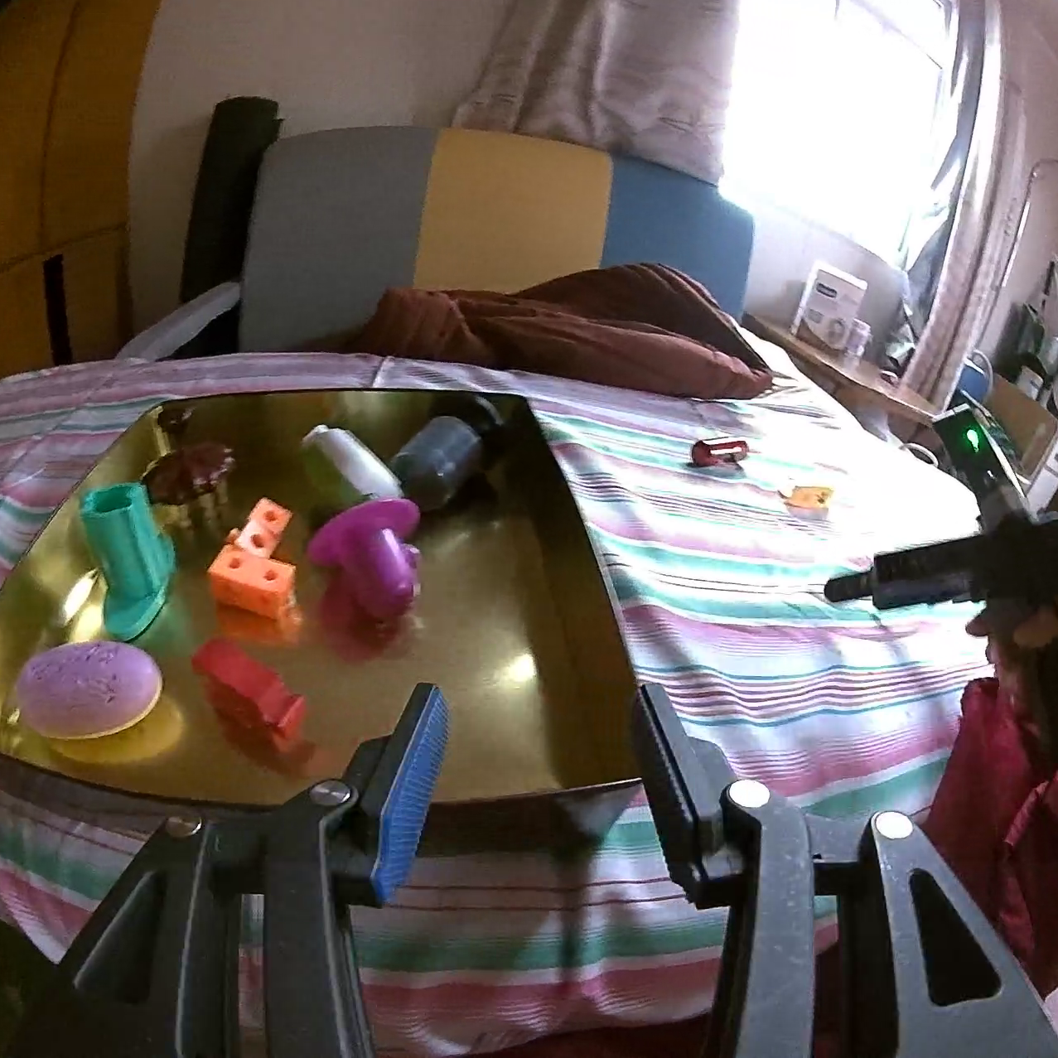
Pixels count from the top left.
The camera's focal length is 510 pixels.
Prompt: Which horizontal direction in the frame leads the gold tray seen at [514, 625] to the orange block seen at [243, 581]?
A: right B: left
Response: B

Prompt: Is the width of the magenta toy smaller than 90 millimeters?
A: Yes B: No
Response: A

